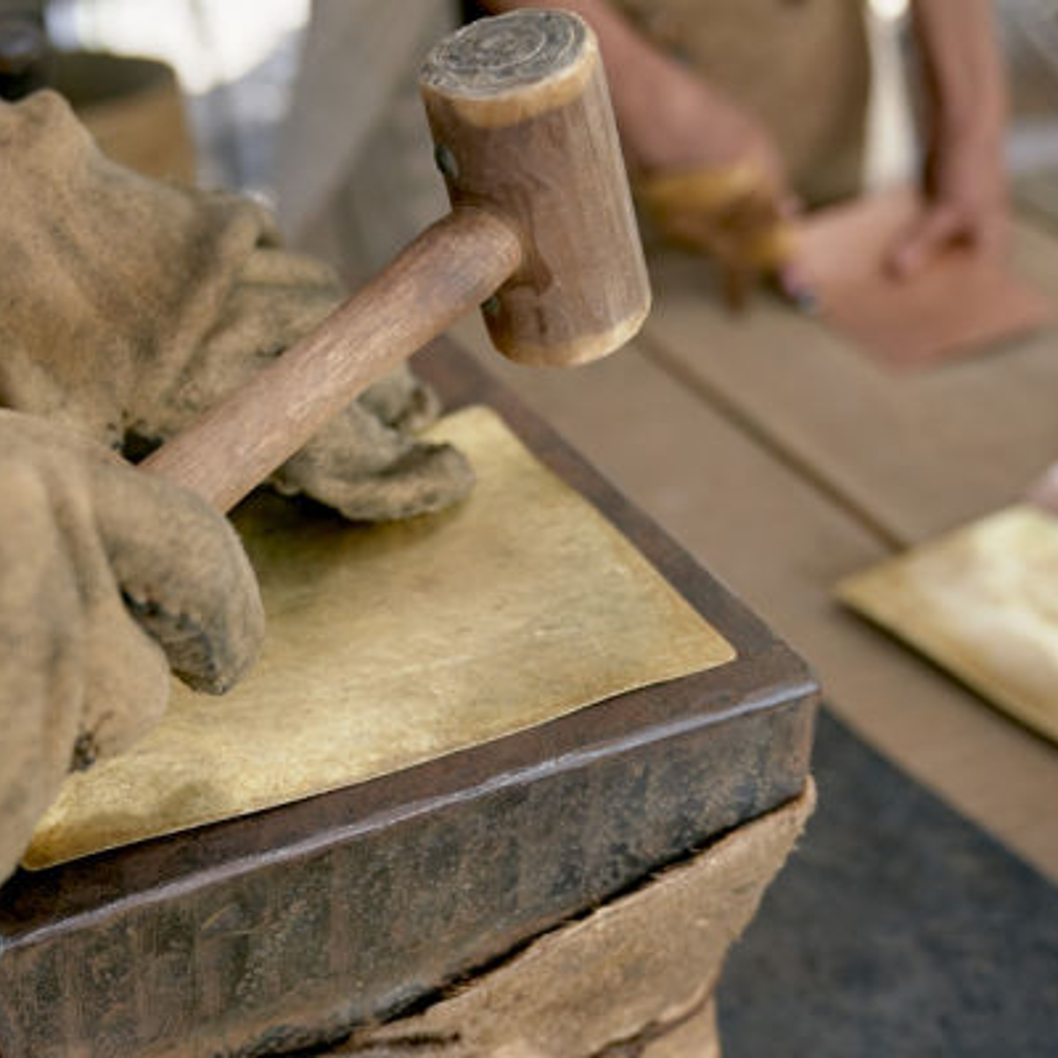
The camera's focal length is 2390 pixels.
Give the depth of the brass plate at (400, 651) relative to the camera. No need to be exact.
Answer:
83 centimeters
is the point at (62, 477) more distant from the lens than the worker's left glove at (223, 366)
Write 1 for yes and 0 for no.
Answer:
0
Could you tell me how far apart the worker's left glove at (223, 366) and the brass plate at (400, 651) really are? No need to be exact.
Answer:
12 centimeters
Can you tell me whether the point at (572, 101) or the point at (818, 530) is closer to the camera?
Answer:
The point at (572, 101)
Taking depth into account, what's the distance between the point at (818, 530) and the point at (620, 289)? No need to be exact.
Answer:
45 centimeters
